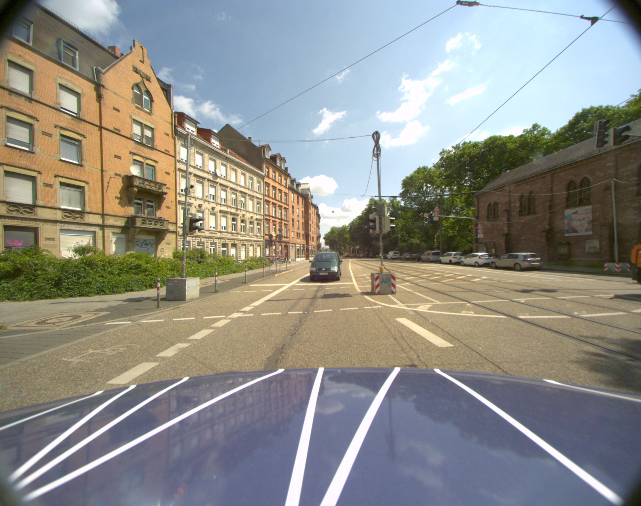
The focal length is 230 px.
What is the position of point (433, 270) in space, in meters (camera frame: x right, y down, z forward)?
(9.29, 1.23, 18.75)

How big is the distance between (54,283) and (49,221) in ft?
37.5

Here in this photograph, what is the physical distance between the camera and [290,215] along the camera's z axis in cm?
4651

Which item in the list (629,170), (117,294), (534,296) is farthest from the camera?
(629,170)

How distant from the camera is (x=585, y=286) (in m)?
9.81

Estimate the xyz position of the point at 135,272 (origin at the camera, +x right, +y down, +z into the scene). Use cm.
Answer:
(-897, 81, 1086)

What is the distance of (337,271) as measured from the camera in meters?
13.2

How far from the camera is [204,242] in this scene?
87.3 ft

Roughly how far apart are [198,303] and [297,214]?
143ft

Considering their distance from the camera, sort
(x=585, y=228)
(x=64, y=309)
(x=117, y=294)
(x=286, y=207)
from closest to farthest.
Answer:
(x=64, y=309) < (x=117, y=294) < (x=585, y=228) < (x=286, y=207)

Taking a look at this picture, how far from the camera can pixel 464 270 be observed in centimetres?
1813

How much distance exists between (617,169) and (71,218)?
42045mm

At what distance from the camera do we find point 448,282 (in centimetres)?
1146

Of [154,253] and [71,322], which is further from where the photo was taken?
[154,253]

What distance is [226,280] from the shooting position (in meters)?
14.3

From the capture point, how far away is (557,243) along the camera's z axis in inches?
887

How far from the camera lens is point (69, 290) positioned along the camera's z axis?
8.23 m

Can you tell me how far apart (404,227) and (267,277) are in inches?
1816

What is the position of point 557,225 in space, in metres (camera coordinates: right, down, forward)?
(23.58, -3.00, 22.55)

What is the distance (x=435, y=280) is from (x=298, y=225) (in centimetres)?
4062

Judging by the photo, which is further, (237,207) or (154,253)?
(237,207)

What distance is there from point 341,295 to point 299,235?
144ft

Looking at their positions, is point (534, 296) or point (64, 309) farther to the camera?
point (534, 296)
